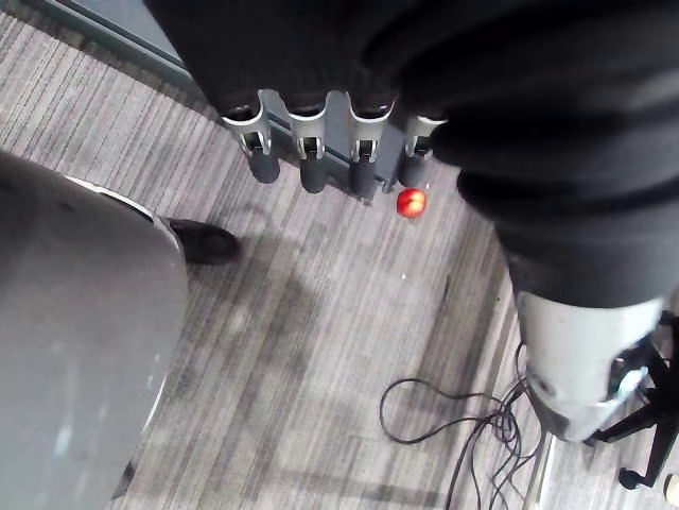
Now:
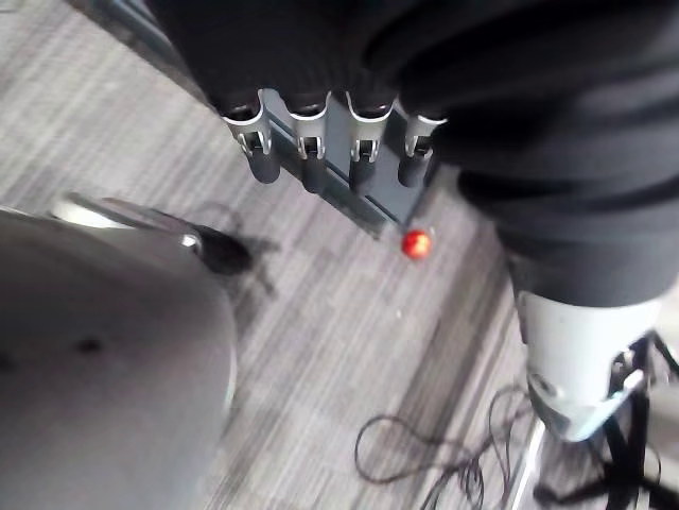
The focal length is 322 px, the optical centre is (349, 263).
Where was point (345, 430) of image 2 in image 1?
[366, 398]
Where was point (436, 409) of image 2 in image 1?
[458, 366]
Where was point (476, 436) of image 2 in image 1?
[505, 385]
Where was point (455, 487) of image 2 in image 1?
[491, 436]
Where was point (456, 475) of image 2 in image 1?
[490, 425]
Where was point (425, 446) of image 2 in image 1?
[453, 402]
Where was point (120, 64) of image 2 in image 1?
[76, 69]
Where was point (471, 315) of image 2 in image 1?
[482, 266]
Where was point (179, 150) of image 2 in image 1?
[148, 146]
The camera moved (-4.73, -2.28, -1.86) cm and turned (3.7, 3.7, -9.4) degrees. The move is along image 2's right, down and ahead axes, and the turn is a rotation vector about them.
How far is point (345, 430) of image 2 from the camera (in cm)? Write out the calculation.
Match in image 1: (366, 398)
Lens distortion: small
Corrected for the turn = (366, 398) rotated by (-3.7, -3.7, 9.4) degrees = (321, 423)
Disparity in x = 321 − 345 = -24 px
Pixels from centre = 321 − 349 = -28 px
Depth = (focal length × move right − pixels from centre × move ahead) / disparity = (322 × (-4.73) − (-28) × (-1.86)) / (-24) = (-1523.06 − 52.08) / (-24) = -1575.14 / (-24) = 65.6 cm
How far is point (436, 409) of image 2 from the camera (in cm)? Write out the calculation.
Match in image 1: (458, 366)
Lens distortion: small
Corrected for the turn = (458, 366) rotated by (-3.7, -3.7, 9.4) degrees = (418, 402)
Disparity in x = 418 − 436 = -18 px
Pixels from centre = 418 − 349 = 69 px
Depth = (focal length × move right − pixels from centre × move ahead) / disparity = (322 × (-4.73) − 69 × (-1.86)) / (-18) = (-1523.06 − (-128.34)) / (-18) = -1394.72 / (-18) = 77.5 cm
